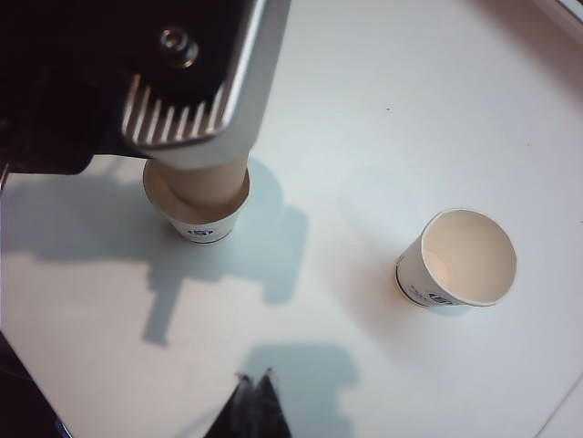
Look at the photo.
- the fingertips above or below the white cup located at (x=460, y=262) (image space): below
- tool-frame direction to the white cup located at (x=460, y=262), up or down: down
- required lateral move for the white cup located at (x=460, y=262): right
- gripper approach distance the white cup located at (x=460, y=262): 23.9cm
